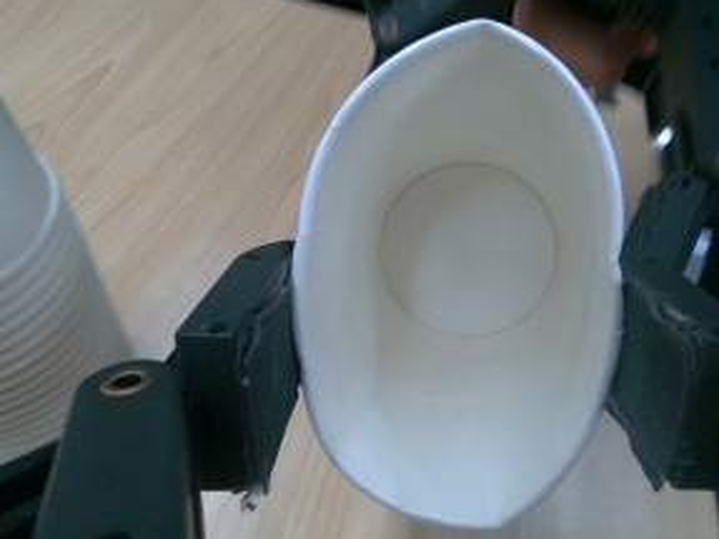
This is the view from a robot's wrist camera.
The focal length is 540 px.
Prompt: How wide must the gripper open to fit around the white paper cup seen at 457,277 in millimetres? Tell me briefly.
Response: About 57 mm, judging by the image.

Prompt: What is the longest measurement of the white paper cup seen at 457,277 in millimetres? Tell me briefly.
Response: Roughly 84 mm.

